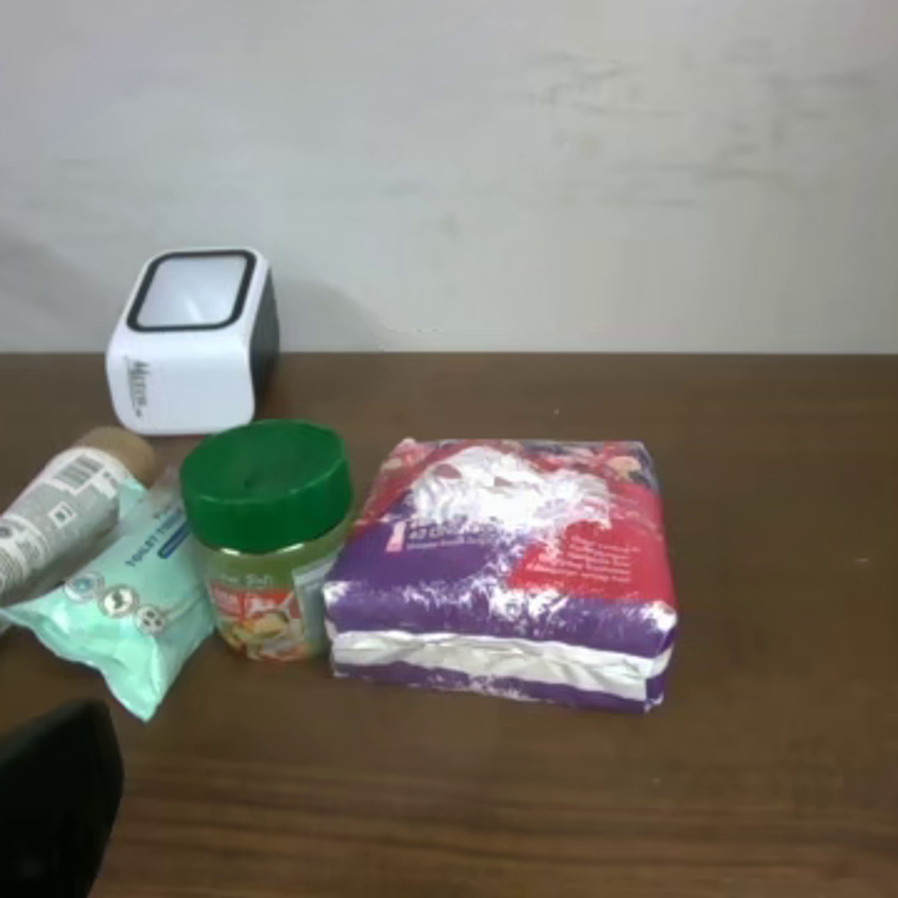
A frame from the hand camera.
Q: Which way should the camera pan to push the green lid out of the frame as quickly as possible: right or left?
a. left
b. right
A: b. right
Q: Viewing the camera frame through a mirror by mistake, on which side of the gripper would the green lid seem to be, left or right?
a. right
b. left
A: a. right
